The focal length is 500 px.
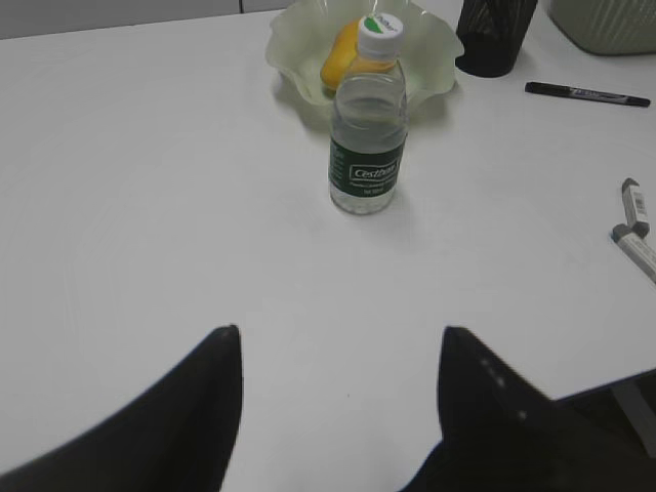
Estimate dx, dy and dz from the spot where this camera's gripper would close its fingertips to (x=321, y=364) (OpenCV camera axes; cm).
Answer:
(-0.8, 6.2, 24.2)

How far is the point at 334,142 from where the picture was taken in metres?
0.406

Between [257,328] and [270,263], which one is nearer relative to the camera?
[257,328]

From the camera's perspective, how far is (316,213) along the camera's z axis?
1.483 ft

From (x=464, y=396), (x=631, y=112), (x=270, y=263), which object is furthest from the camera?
(x=631, y=112)

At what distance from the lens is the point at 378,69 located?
35.4 cm

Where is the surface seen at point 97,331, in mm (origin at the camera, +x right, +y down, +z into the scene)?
(-168, 75, 371)

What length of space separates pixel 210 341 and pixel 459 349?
0.052 m

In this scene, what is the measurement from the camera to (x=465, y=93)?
576mm

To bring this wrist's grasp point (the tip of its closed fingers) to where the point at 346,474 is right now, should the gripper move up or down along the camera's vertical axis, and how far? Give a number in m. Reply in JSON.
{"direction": "down", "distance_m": 0.118}

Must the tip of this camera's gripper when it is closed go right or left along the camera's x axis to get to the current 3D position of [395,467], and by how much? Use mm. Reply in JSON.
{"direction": "right", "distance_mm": 40}

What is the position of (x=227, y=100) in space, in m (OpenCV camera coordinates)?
(-0.110, -0.138, 0.549)

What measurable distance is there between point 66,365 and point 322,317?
0.183 meters

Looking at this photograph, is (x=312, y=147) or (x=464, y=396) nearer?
(x=464, y=396)

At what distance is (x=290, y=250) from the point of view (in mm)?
425

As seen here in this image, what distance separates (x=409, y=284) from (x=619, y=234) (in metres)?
0.195

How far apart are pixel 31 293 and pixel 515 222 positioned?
1.325ft

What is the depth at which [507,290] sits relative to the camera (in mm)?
409

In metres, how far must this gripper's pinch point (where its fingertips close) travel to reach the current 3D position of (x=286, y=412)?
0.238

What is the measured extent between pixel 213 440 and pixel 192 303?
0.994 feet

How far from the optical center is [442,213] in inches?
18.05

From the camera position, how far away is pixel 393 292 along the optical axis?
40.3cm

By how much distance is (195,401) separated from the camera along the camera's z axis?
0.284ft

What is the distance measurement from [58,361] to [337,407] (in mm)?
197

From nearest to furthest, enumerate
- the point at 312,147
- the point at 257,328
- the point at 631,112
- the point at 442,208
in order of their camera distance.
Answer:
the point at 257,328, the point at 442,208, the point at 312,147, the point at 631,112

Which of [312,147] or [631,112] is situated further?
[631,112]

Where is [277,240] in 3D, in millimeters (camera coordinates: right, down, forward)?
(-44, 10, 431)
